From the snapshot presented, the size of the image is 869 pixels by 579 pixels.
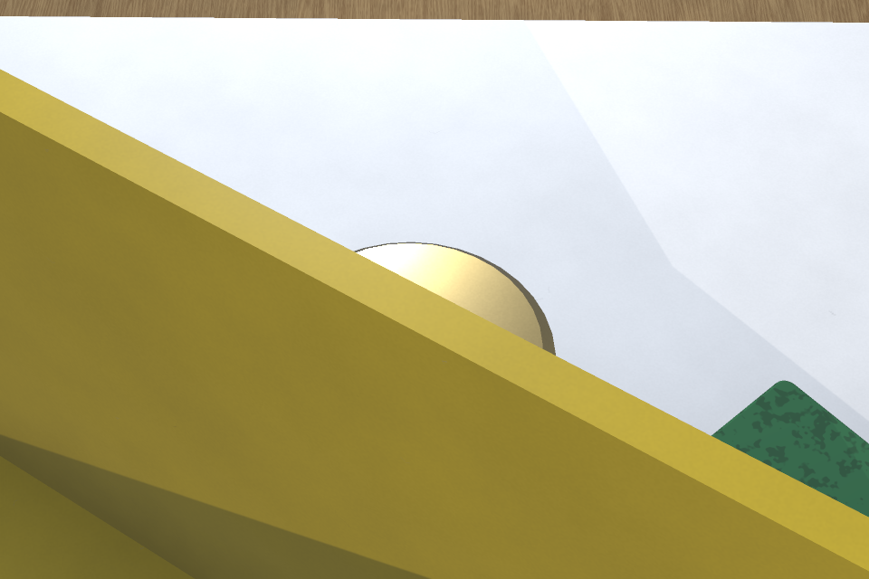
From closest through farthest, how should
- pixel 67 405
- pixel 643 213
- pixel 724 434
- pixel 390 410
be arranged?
pixel 390 410 → pixel 67 405 → pixel 724 434 → pixel 643 213

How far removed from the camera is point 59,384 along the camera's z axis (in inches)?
15.37

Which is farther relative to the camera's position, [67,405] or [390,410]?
[67,405]

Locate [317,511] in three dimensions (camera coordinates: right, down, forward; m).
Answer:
(-0.027, 0.051, 0.352)

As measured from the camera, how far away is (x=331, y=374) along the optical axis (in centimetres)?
30.4

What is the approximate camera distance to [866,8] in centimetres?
165.6

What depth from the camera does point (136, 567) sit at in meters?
0.432

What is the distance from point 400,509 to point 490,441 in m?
0.048

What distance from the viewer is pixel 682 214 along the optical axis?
1.716ft

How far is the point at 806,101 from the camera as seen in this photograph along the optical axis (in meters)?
0.559

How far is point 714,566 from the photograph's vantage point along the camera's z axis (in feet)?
0.890

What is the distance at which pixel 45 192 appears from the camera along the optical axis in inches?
12.68

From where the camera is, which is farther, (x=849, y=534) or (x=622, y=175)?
(x=622, y=175)

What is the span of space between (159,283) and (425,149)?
232mm

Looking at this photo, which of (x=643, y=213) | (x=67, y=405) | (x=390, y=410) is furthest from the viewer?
(x=643, y=213)

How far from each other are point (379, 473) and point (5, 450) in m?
0.171

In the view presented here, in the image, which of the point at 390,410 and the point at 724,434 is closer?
the point at 390,410

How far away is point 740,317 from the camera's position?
49.5 centimetres

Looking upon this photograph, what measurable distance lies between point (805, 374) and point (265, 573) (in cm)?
18.7

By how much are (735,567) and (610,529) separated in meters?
0.026

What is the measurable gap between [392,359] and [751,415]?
0.173 metres

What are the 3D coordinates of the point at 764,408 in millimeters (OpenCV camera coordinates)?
(93, 33, 430)

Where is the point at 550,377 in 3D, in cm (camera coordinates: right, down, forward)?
(2.0, 1.6, 26.9)
